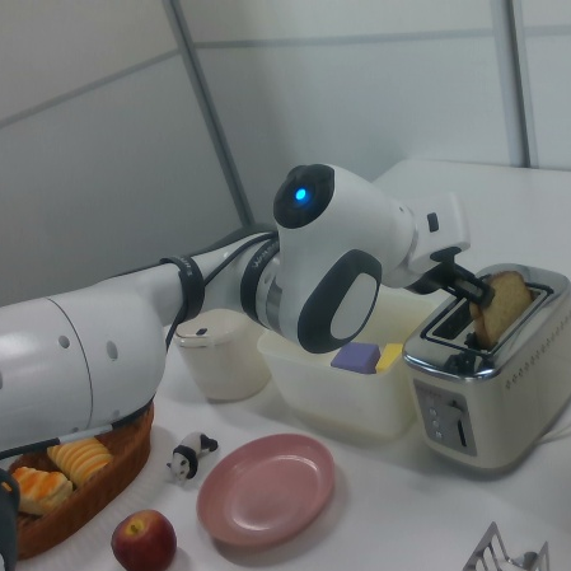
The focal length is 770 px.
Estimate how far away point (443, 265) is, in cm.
86.5
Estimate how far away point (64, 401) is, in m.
0.561
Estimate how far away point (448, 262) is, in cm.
87.1
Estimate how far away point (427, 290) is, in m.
0.881
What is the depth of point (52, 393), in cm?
55.3
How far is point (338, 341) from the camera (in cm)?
76.1
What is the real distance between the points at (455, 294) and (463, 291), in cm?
1.4
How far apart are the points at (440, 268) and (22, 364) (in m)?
0.460
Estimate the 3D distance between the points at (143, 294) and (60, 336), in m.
0.088
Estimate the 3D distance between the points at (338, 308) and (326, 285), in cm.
2.5
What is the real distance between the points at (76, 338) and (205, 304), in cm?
21.8
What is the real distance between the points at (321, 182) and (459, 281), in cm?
25.0
